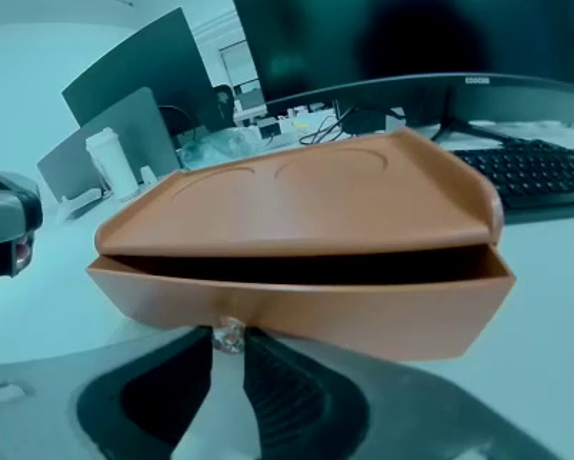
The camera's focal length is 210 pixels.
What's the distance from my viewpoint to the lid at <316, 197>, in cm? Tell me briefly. About 12.9cm.
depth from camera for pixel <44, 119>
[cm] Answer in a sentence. I'd estimate 96.7cm.
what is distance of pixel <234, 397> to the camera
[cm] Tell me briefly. Around 11.3cm.
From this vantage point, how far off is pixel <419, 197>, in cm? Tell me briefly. About 10.8cm from the camera.
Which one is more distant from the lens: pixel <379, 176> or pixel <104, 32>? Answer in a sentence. Pixel <104, 32> is further away.
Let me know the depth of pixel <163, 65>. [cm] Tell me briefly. About 48.4cm.
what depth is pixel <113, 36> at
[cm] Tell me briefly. Somewhere near 155.0cm.
